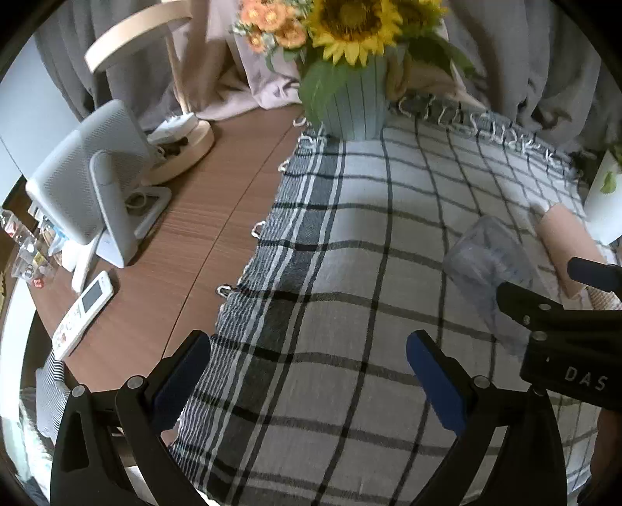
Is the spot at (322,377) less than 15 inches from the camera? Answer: yes
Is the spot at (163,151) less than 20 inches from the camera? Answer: yes
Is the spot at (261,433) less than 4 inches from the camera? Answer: no
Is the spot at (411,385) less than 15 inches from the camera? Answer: yes
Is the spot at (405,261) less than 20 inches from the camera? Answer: yes
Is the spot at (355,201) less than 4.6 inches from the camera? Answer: no
